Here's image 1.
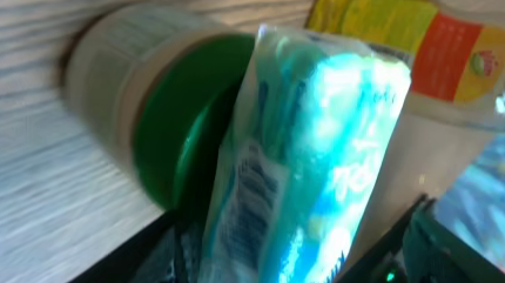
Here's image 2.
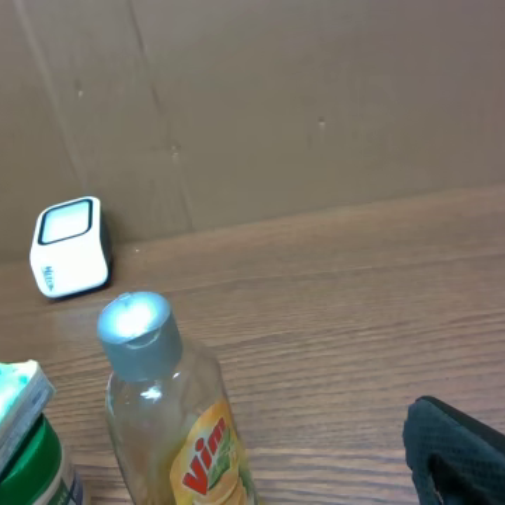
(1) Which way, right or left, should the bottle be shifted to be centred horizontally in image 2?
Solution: right
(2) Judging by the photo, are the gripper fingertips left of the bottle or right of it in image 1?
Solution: left
